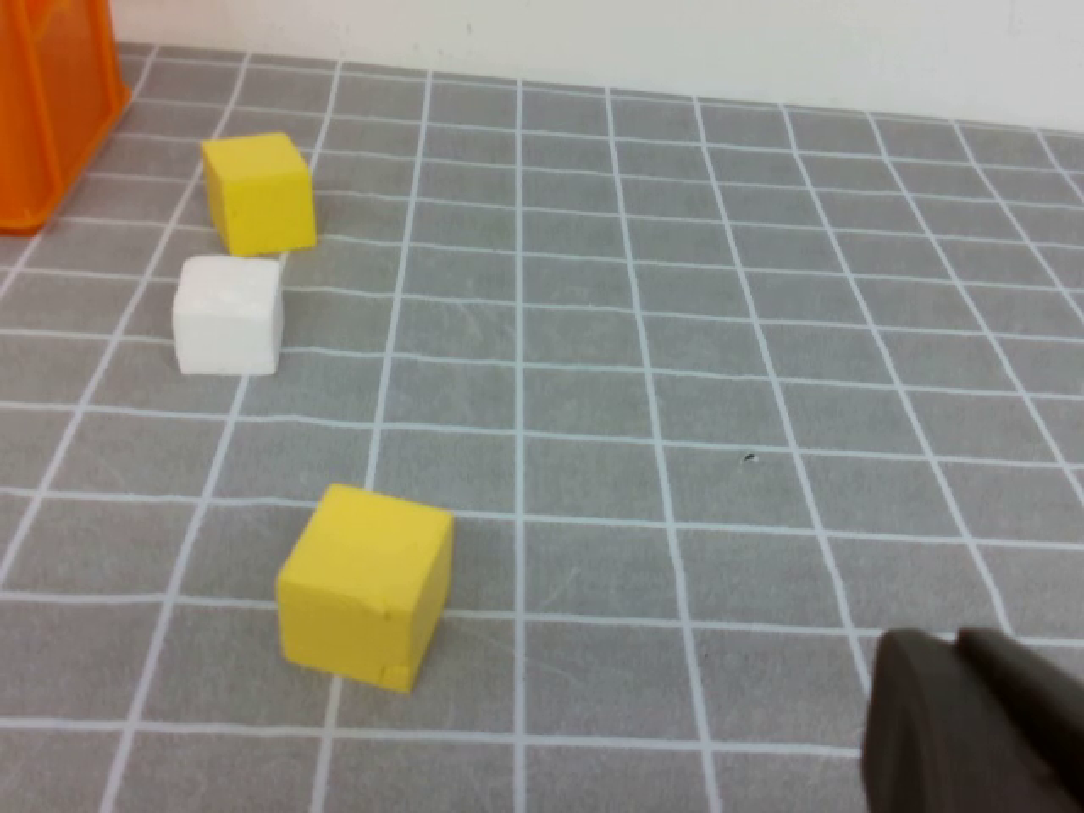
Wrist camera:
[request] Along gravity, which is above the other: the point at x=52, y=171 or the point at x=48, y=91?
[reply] the point at x=48, y=91
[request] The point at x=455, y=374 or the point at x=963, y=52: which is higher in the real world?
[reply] the point at x=963, y=52
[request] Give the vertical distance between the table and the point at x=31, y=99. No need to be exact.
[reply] roughly 0.05 m
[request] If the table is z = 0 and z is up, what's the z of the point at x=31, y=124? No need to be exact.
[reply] roughly 0.04 m
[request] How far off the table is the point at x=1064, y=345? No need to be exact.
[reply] roughly 0.00 m
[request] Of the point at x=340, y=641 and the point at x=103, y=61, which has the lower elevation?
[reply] the point at x=340, y=641
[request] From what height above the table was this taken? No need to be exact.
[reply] roughly 0.23 m
